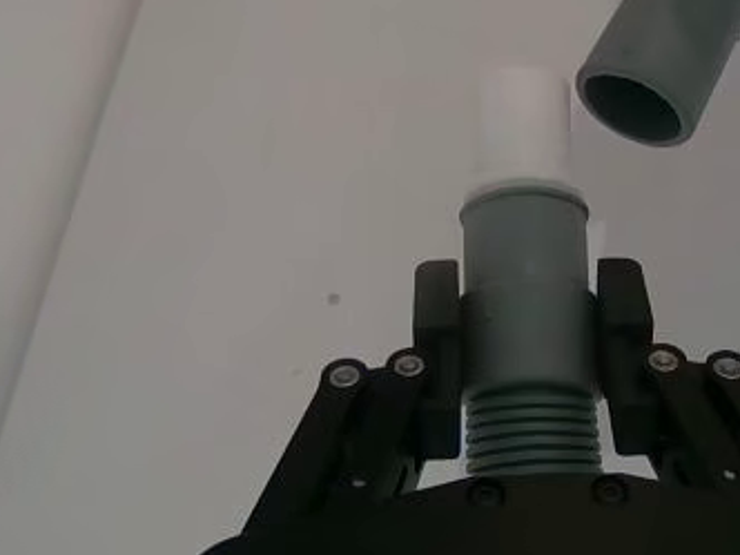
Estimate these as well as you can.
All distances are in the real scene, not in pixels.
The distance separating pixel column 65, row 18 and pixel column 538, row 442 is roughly 18.5 inches.
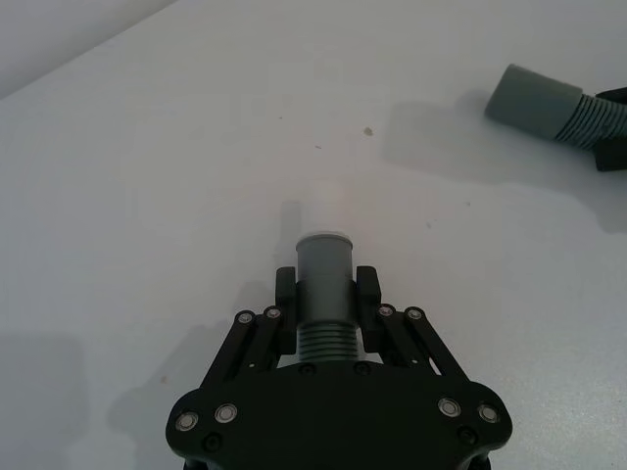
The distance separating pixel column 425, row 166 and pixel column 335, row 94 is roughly 2.9 inches.
